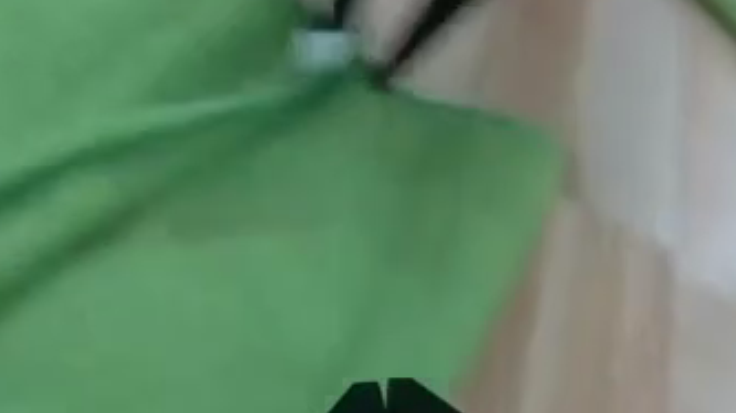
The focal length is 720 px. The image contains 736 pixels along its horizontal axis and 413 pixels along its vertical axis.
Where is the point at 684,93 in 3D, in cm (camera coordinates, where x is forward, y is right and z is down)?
(30.0, 12.5, -4.4)

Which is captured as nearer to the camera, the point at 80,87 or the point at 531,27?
the point at 80,87

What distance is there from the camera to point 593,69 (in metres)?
0.290

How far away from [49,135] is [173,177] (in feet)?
0.114

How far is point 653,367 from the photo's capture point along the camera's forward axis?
212mm

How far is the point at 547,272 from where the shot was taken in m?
0.220

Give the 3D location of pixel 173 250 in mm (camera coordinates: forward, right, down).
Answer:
(182, -50, 11)

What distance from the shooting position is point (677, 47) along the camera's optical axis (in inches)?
12.57

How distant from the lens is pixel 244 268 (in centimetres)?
18.6

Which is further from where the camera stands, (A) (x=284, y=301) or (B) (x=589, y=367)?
(B) (x=589, y=367)

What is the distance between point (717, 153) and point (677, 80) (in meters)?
0.037

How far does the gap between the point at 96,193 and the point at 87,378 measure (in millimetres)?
52

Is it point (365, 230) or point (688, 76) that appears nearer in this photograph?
point (365, 230)

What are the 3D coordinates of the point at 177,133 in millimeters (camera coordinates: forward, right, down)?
(205, -55, -21)

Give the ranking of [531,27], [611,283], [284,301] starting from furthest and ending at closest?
1. [531,27]
2. [611,283]
3. [284,301]

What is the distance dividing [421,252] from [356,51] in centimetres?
8.0

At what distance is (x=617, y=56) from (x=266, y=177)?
0.167 meters

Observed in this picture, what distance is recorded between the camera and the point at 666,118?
0.941 ft

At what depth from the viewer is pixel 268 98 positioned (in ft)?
0.737

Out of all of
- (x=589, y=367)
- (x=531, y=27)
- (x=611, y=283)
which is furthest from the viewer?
(x=531, y=27)

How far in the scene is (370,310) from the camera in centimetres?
19.1

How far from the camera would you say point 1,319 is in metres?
0.156

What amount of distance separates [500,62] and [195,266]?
147 millimetres
